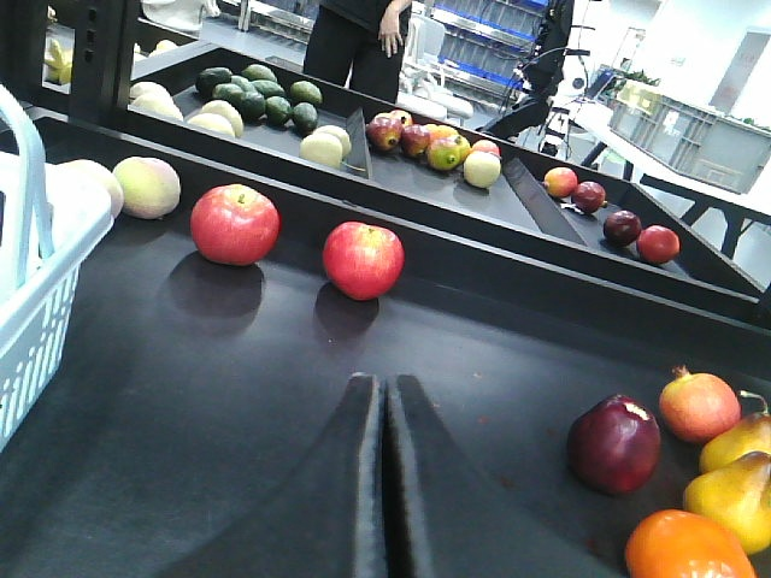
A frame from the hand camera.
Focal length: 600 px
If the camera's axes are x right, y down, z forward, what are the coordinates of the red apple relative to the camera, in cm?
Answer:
(-16.5, -5.5, 66.0)
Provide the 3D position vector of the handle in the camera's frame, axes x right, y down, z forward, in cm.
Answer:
(-16.9, -3.3, 28.7)
